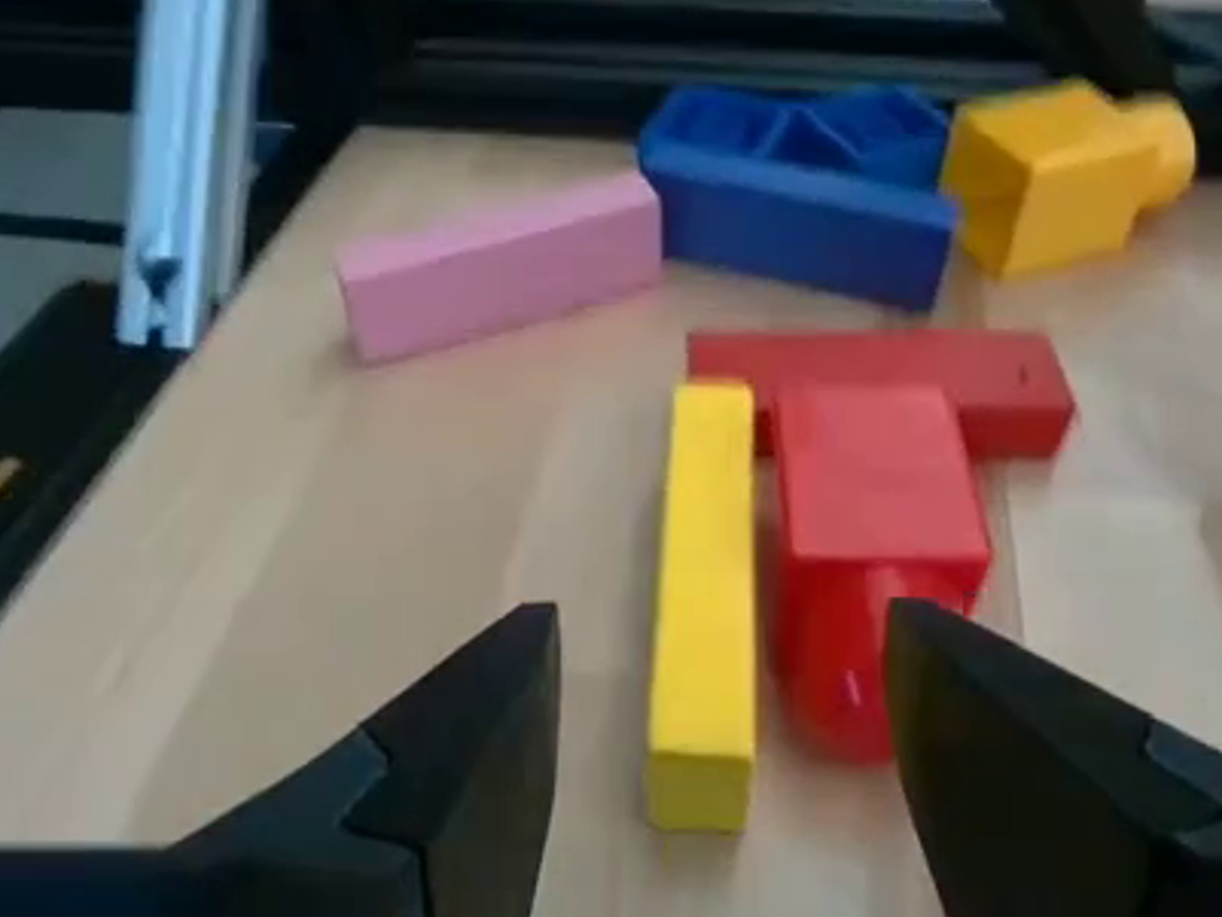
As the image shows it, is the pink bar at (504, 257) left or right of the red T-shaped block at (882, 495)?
Left
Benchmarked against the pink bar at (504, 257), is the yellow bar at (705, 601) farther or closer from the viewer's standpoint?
Closer
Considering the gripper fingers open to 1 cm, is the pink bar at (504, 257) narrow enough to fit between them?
No
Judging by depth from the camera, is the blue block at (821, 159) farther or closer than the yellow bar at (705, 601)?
Farther
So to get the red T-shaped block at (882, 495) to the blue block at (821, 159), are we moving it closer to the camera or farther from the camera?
Farther
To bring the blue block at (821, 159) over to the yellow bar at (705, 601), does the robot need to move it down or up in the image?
Down
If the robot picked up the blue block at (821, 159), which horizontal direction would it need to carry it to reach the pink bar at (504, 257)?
Left
